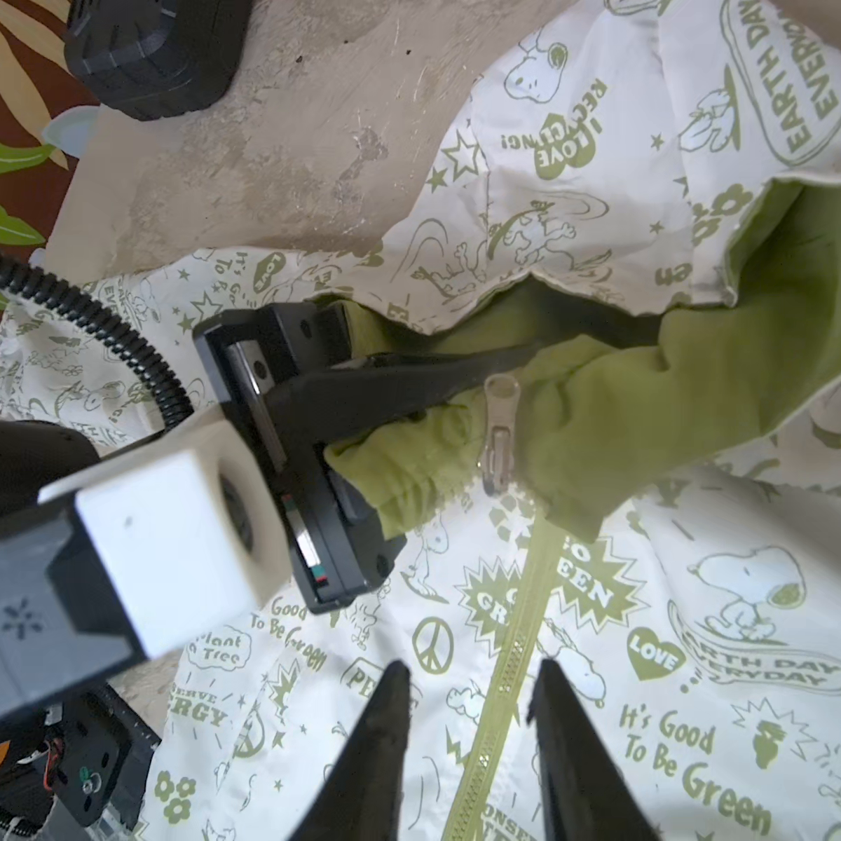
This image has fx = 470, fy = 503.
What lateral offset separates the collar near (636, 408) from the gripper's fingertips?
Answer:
Roughly 5.1 cm to the right.
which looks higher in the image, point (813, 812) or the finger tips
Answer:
The finger tips are higher in the image.
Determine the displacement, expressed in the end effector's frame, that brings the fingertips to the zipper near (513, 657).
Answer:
It's 2.6 cm to the right, 15.0 cm down and 12.6 cm forward.
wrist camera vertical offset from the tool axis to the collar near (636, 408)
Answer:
Move 2.6 cm up.
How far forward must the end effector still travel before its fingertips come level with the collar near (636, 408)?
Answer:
About 6.9 cm, forward only.
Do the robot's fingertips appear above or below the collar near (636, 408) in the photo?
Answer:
The robot's fingertips appear below the collar near (636, 408) in the photo.
